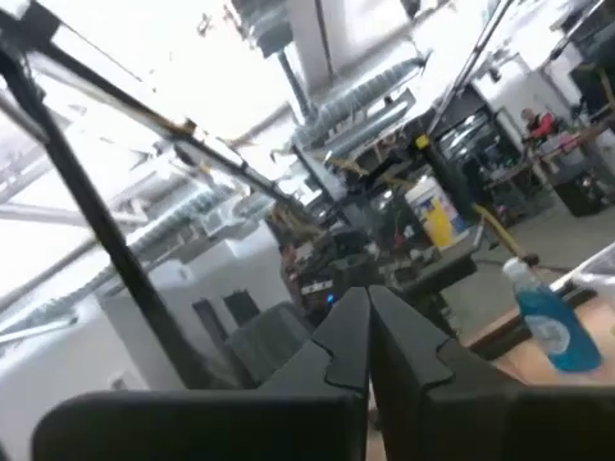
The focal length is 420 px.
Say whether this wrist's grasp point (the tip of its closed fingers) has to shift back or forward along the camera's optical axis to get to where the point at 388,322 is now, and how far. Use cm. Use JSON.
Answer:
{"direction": "back", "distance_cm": 2.6}

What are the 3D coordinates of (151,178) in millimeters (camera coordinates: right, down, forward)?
(-1678, -561, 4591)

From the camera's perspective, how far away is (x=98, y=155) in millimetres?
3680

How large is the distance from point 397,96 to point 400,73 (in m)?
0.39

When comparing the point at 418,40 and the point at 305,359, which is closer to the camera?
the point at 305,359

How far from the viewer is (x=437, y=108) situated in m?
5.74

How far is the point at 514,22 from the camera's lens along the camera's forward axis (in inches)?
200.58

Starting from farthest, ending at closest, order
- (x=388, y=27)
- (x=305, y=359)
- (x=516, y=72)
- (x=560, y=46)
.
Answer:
(x=516, y=72)
(x=560, y=46)
(x=388, y=27)
(x=305, y=359)

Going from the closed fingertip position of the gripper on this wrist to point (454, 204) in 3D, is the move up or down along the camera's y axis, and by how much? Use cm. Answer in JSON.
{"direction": "up", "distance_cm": 10.5}

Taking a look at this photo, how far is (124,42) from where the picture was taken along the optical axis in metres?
2.69

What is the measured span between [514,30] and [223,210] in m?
4.35

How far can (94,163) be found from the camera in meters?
3.73

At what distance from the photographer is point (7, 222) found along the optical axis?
3473 mm

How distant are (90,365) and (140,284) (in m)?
5.10

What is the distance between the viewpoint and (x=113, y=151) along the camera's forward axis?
12.311ft

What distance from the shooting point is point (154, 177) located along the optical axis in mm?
4603

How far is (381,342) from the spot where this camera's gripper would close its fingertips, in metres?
0.03

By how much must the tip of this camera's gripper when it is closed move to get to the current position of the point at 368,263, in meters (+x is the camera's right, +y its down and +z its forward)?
(0.075, 0.029, 0.504)

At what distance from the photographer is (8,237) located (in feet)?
12.01

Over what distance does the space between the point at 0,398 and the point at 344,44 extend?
5493mm

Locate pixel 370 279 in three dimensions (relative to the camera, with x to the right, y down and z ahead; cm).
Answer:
(9.3, 7.2, 60.0)

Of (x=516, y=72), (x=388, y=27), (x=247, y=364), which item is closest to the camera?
(x=247, y=364)

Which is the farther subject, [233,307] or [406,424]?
[233,307]

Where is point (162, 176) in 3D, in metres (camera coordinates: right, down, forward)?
(-1.600, -0.601, 4.684)

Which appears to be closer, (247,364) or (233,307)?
(247,364)

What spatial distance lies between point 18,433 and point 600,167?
283.61 inches

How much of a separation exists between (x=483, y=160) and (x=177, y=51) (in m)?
4.25
